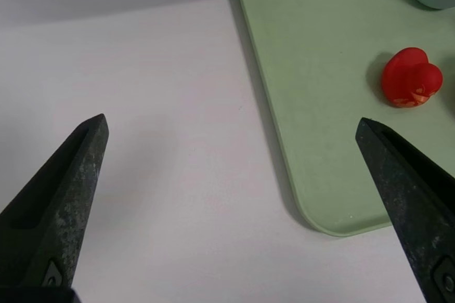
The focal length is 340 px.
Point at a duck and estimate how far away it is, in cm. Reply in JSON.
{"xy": [412, 78], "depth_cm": 26.3}
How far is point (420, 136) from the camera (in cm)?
28.8
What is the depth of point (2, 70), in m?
0.272
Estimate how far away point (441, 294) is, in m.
0.080
